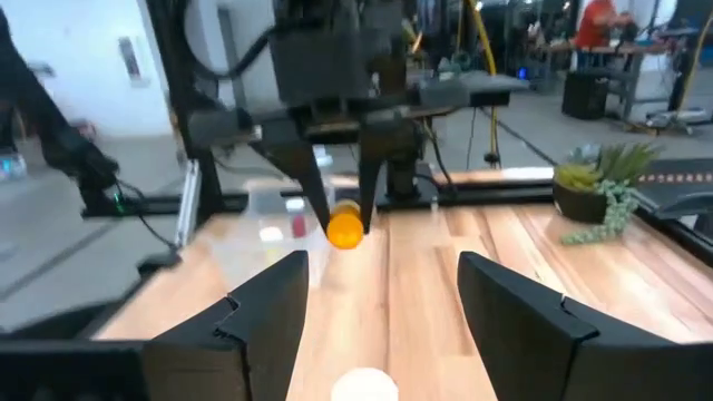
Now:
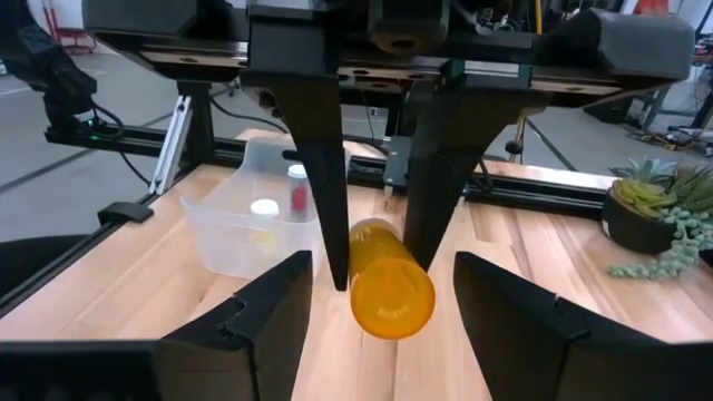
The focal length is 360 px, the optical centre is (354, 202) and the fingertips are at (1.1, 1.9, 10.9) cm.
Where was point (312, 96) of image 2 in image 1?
[295, 152]
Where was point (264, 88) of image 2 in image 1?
[269, 154]
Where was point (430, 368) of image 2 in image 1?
[416, 330]
